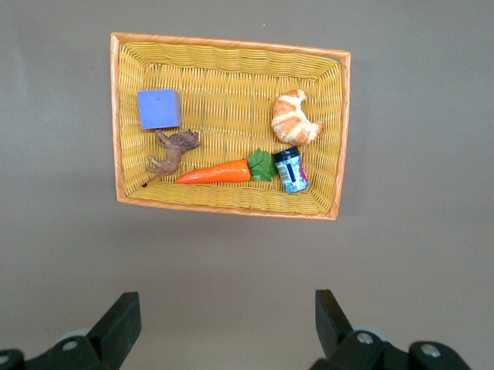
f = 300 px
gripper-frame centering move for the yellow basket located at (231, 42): Left by 0.01 meters, up by 0.25 meters.
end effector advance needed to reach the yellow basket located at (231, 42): 0.34 meters.
